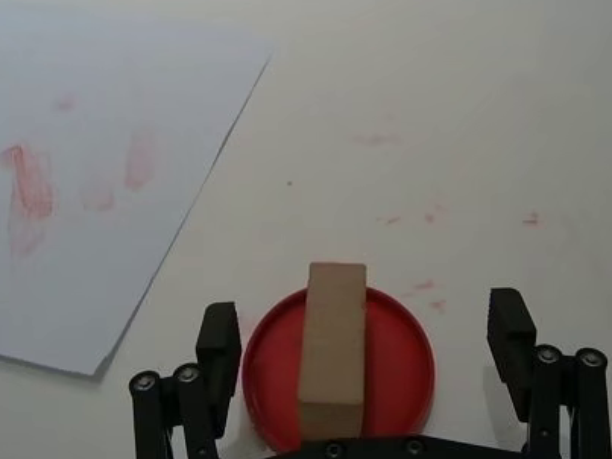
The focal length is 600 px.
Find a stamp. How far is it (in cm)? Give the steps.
Position in the image: (336, 350)
Edges: (301, 351), (365, 352)
Apparent size = sqrt((365 - 301)^2 + (352 - 351)^2) = 64 px
Real size: about 2.0 cm
Distance = focal length * real size / apparent size = 600 * 2.0 / 64 = 18.8 cm
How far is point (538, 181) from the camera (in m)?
0.28
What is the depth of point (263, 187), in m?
0.27
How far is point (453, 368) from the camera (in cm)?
21.8
